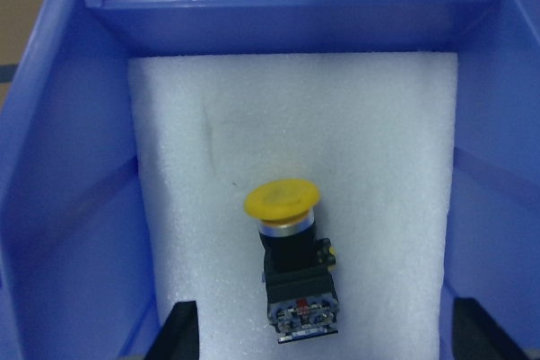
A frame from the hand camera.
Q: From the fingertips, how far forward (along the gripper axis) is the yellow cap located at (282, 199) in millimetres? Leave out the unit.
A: 46
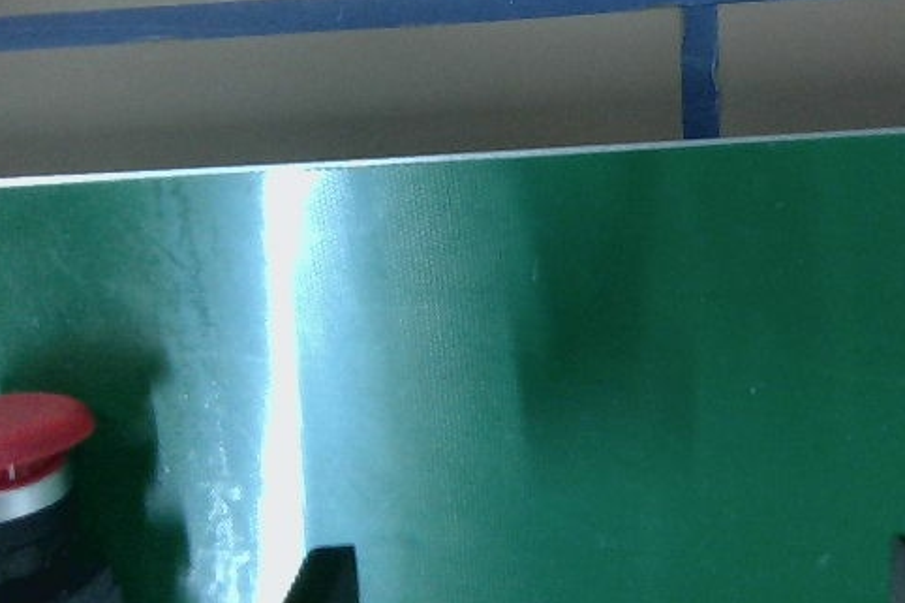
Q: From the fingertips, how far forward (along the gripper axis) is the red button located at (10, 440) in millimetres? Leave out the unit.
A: 15
